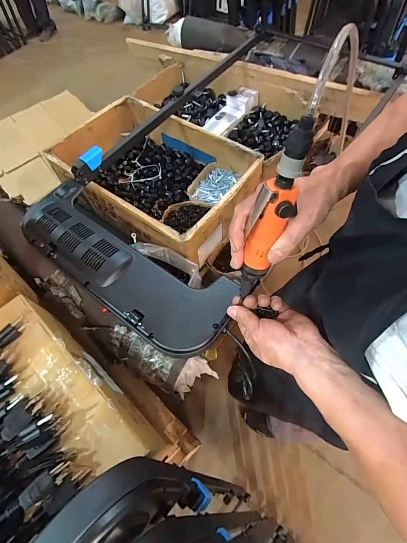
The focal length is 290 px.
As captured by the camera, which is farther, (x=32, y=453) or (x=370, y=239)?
(x=32, y=453)

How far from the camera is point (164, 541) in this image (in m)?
0.301

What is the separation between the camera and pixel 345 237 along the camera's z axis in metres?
0.366

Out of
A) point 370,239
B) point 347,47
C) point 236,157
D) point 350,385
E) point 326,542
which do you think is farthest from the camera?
point 326,542

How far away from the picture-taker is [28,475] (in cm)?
37.4

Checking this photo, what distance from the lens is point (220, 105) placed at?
1080 millimetres

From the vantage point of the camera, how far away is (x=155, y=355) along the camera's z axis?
51.8 cm

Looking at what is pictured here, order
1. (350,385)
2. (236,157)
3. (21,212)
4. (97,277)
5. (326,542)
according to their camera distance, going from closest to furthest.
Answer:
1. (350,385)
2. (97,277)
3. (21,212)
4. (236,157)
5. (326,542)

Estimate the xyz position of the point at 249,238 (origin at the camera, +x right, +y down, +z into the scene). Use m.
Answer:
(0.057, -0.042, 0.360)

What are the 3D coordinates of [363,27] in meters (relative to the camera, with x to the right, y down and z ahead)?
(0.488, -0.747, 0.864)

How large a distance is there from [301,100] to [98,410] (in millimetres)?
1023

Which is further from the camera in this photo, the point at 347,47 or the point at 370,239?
the point at 347,47

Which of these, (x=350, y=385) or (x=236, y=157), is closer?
(x=350, y=385)

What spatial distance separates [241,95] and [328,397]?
0.986 m

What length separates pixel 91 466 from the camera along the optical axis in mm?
389

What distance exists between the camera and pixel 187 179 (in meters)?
0.908

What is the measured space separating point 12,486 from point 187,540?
219mm

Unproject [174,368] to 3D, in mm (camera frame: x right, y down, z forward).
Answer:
(-50, 164, 511)

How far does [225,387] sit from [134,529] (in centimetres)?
97.1

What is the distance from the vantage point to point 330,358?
0.380m

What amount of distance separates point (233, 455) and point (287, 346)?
0.987 metres

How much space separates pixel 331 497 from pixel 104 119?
59.88 inches

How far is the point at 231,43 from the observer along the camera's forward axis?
108.3cm
